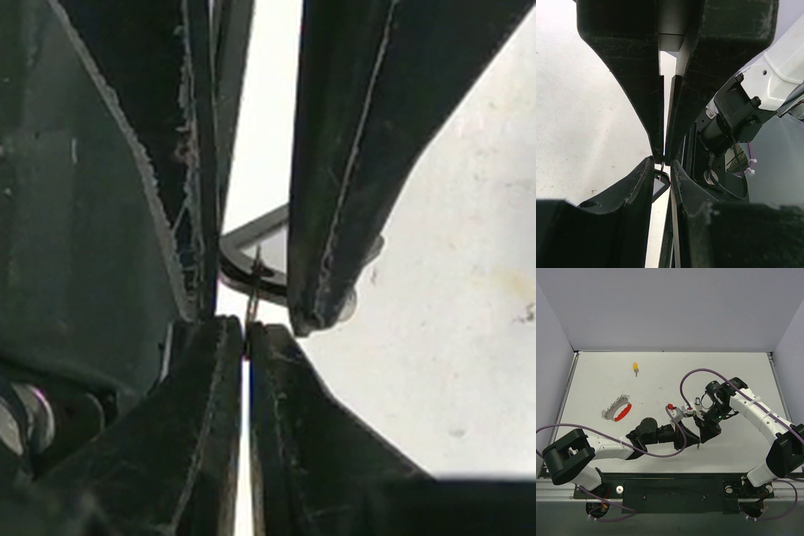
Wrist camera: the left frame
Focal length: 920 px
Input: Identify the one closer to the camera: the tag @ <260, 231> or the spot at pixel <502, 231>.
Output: The tag @ <260, 231>
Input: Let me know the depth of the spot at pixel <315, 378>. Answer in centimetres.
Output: Approximately 11.5 cm
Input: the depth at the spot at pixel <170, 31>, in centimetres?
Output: Approximately 8.3 cm
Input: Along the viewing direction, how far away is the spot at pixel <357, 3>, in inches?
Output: Approximately 3.5 in
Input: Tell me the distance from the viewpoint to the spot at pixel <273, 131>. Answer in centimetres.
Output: Approximately 30.7 cm
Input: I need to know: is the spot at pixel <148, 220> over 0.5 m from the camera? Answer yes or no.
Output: No
